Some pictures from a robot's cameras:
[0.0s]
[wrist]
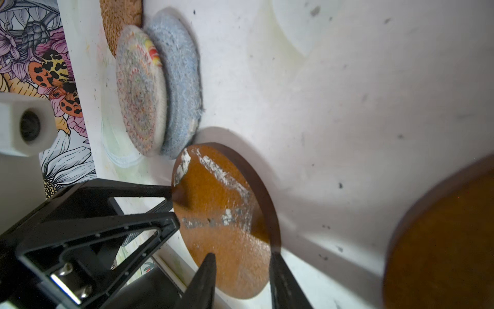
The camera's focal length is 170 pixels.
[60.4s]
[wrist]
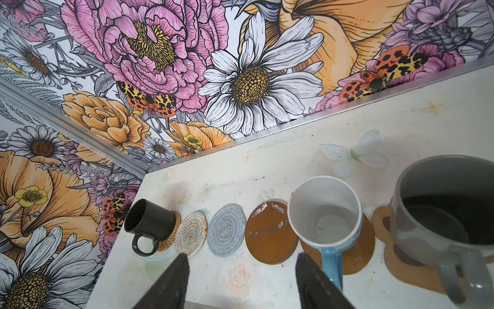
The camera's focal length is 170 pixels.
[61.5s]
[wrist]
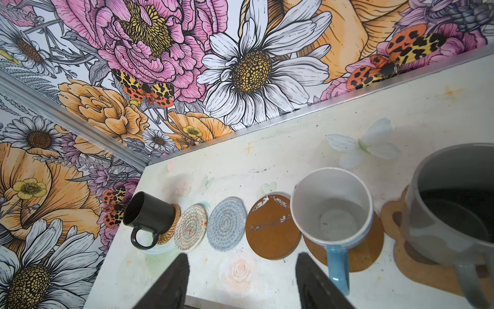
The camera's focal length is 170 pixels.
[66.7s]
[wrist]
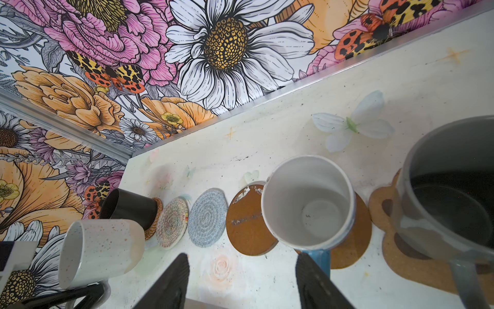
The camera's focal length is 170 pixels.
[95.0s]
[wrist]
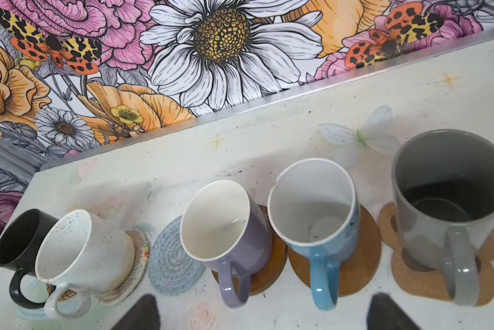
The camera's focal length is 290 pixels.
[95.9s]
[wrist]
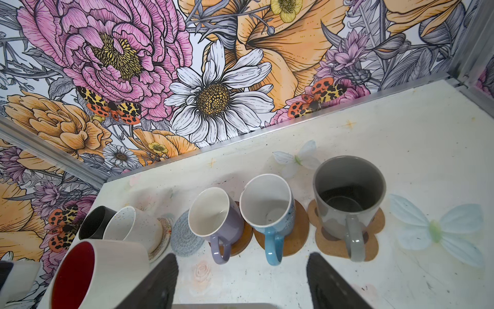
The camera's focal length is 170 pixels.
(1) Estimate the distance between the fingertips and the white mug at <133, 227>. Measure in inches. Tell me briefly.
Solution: Estimated at 14.3 inches.
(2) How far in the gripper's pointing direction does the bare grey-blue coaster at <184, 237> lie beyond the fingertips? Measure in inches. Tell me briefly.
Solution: 9.3 inches from the fingertips.
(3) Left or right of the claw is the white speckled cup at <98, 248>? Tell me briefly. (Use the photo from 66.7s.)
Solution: Easy: left.
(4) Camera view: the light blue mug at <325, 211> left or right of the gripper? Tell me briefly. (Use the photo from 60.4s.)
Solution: Right.
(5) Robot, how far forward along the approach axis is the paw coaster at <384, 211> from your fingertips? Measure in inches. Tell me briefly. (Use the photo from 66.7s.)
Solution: 3.9 inches forward.
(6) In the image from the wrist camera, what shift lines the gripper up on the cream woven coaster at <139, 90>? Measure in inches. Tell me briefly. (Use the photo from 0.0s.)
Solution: Just 3.6 inches left and 2.8 inches up.
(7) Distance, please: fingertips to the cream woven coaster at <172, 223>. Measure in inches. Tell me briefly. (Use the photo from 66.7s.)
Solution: approx 14.0 inches
